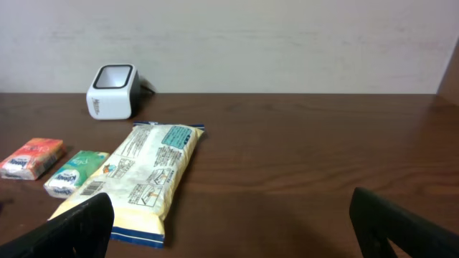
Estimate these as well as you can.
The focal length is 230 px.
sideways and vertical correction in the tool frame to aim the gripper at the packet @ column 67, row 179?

208 mm left; 114 mm down.

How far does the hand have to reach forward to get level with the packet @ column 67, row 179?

Roughly 171 mm.

